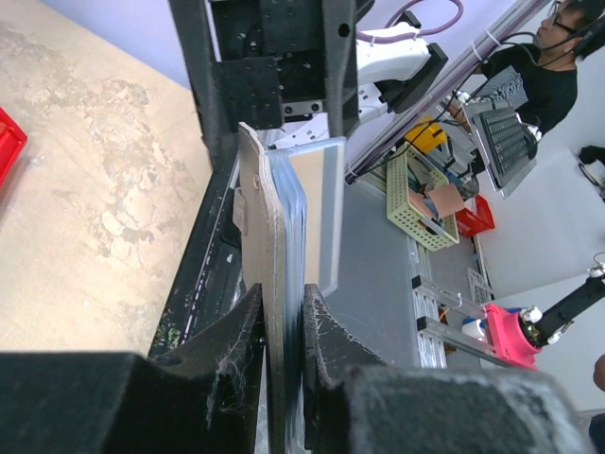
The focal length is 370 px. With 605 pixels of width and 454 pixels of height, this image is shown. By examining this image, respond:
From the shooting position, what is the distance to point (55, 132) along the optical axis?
1.895 ft

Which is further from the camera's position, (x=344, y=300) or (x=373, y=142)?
(x=373, y=142)

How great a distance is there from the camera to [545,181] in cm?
290.3

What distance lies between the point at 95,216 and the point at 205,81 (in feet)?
1.41

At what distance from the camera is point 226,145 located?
223 millimetres

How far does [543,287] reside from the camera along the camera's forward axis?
2.59m

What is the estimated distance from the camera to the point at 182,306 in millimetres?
559

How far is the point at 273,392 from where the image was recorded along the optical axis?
11.0 centimetres

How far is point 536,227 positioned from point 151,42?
2966 mm

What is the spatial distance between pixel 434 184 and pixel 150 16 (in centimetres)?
87.1

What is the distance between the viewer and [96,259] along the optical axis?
0.52m

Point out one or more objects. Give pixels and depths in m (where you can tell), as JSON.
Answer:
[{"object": "cards", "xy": [294, 222], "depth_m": 0.109}, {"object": "holder", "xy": [260, 217]}]

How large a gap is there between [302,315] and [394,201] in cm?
93.1

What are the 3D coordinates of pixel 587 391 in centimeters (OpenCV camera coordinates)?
(152.0, 87.1, 197.1)

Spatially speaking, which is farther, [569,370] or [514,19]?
[569,370]

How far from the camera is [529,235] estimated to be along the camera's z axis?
2.85m

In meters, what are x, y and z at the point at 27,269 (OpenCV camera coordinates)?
(-0.355, 0.049, 0.462)

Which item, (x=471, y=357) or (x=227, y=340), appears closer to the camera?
(x=227, y=340)
